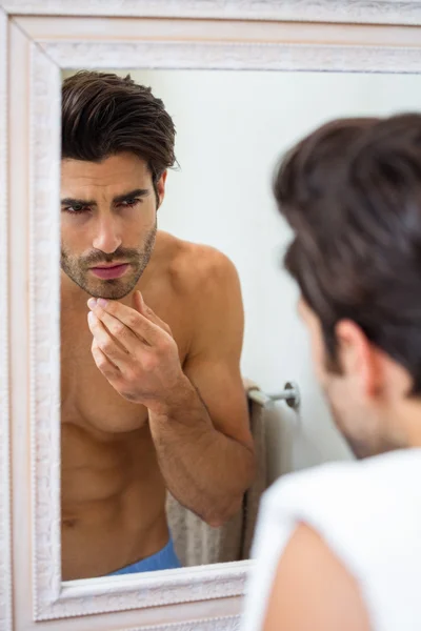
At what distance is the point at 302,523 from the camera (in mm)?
592

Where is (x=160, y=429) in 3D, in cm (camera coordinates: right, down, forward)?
(-7, 16, 101)

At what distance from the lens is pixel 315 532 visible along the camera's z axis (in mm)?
576

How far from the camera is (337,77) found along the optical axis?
3.34 feet

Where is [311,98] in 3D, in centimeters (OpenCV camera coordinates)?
(14, -30, 102)

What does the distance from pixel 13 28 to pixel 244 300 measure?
18.0 inches

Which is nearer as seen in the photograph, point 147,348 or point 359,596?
point 359,596

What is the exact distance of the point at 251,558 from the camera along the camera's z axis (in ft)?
3.54

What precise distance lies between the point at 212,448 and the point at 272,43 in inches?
22.1

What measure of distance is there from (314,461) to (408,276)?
22.0 inches

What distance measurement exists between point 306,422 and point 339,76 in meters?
0.49

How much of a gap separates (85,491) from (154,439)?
12 cm

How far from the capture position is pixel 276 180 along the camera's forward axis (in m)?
0.66

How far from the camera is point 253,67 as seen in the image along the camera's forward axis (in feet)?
3.24

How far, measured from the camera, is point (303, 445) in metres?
1.06

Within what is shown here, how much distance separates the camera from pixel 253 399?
40.8 inches

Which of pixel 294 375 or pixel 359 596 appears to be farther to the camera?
pixel 294 375

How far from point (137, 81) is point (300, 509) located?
0.61 meters

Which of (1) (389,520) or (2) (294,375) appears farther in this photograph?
(2) (294,375)

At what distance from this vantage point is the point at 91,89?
3.05 ft

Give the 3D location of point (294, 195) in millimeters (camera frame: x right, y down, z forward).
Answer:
(71, -102, 625)
